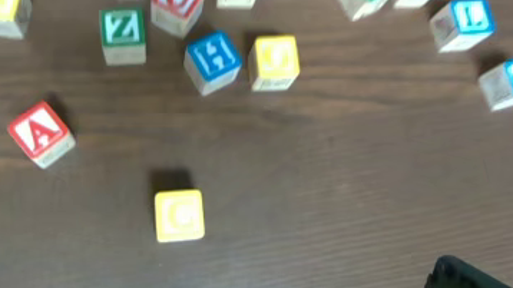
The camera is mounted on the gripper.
1. The yellow cube at <178, 204> less wide than 7 centimetres? (yes/no)
Yes
